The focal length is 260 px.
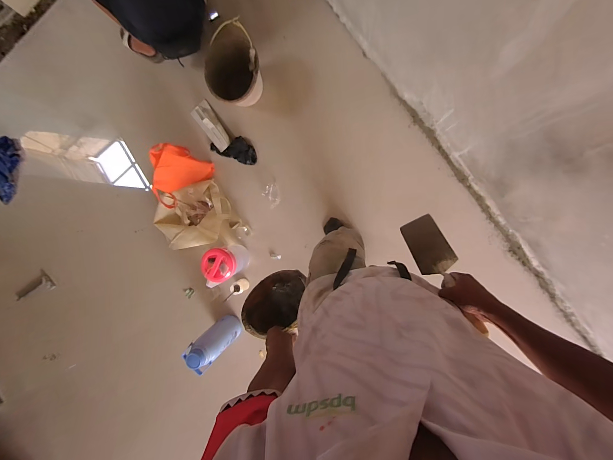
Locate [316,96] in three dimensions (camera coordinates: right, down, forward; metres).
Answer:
(0.051, -0.705, 1.395)

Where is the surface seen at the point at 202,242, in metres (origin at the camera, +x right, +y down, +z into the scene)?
(-0.581, 0.068, 1.474)

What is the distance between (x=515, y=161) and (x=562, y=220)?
23.8 centimetres

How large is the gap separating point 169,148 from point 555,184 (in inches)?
56.86

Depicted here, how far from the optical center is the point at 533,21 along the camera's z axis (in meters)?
0.560

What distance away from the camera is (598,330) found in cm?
108.2

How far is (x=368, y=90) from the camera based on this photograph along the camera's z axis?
52.01 inches

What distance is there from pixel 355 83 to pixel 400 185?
0.565m

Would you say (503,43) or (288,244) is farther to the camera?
(288,244)

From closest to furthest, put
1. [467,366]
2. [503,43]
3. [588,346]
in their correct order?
1. [467,366]
2. [503,43]
3. [588,346]

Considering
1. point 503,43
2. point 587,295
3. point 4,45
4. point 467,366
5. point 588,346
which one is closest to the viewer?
point 467,366

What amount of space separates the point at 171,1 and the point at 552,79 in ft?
4.754

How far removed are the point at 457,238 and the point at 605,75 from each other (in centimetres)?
89.4

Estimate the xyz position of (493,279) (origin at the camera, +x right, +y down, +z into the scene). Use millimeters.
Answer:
(911, 240, 1288)

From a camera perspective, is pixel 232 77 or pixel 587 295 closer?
pixel 587 295

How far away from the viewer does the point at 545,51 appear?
22.61 inches

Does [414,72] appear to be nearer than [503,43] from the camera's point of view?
No

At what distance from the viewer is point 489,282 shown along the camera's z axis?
1.299 meters

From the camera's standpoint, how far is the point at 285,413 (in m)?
0.262

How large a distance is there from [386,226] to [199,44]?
1335 mm

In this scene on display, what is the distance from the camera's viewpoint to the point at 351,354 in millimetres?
331

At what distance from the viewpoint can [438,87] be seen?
0.977m

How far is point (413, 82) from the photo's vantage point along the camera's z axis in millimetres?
1105
